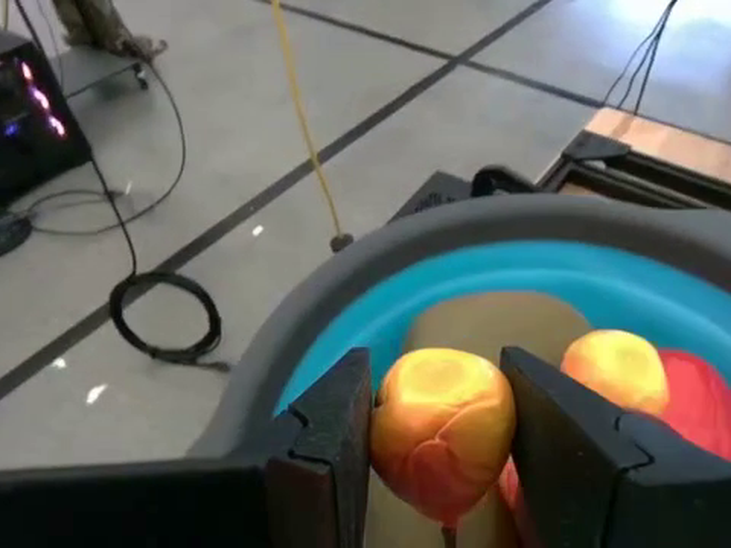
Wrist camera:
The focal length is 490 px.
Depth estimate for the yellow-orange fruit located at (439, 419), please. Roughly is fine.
9cm.
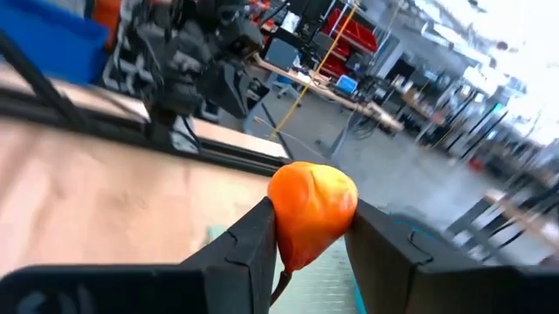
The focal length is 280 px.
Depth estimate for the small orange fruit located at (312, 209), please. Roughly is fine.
9cm.
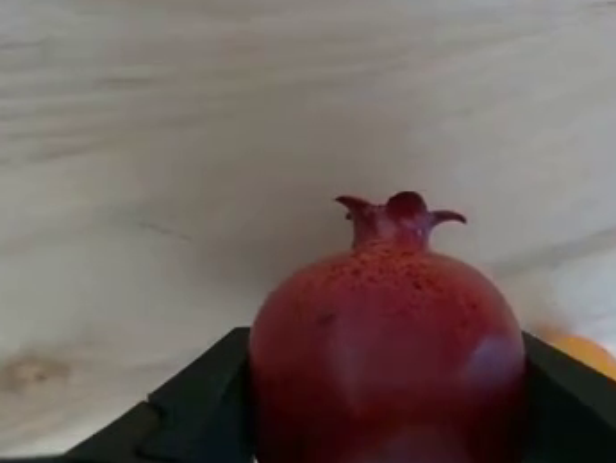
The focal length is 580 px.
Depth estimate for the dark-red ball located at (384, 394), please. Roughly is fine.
7cm.
